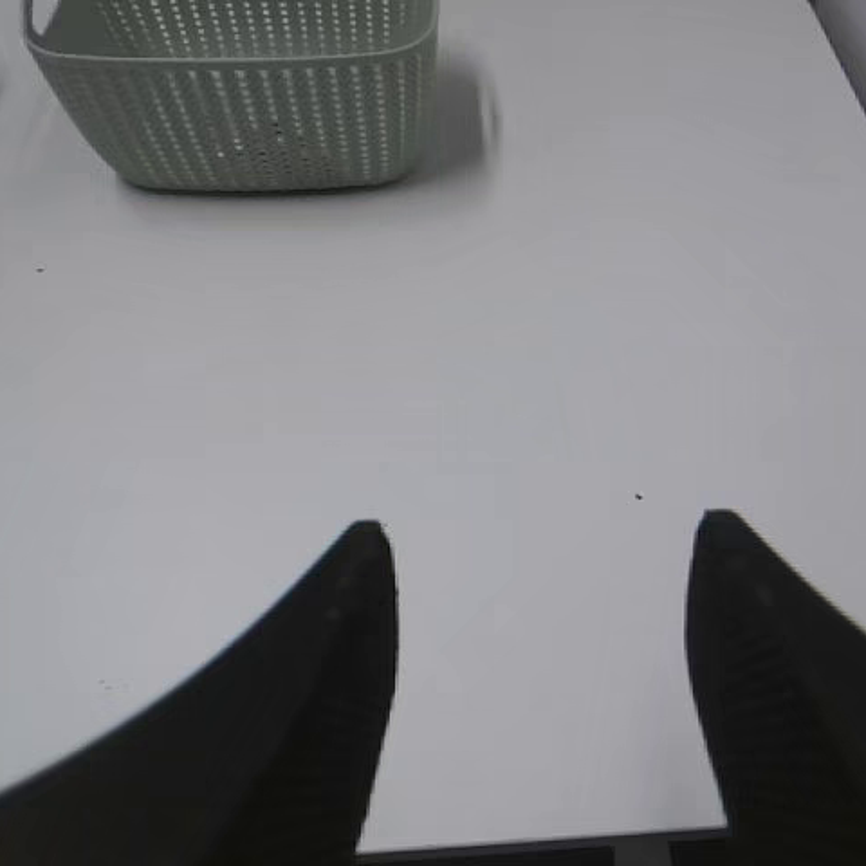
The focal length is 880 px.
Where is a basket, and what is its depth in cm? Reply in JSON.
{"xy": [237, 110], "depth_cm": 45.2}
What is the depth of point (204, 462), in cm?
39.6
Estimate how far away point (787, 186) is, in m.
0.525
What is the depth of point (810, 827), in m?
0.076
